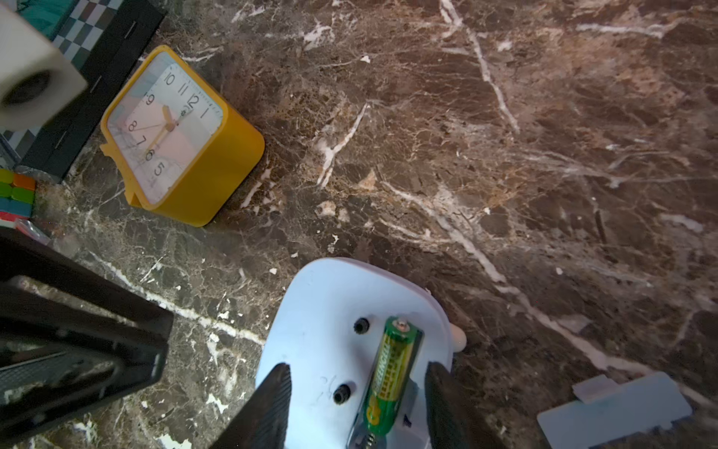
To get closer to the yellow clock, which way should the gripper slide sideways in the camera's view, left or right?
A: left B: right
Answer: A
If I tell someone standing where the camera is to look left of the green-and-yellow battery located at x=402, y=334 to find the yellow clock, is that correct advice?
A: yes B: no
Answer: A
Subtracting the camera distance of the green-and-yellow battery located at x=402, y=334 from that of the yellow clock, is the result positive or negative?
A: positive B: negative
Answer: A
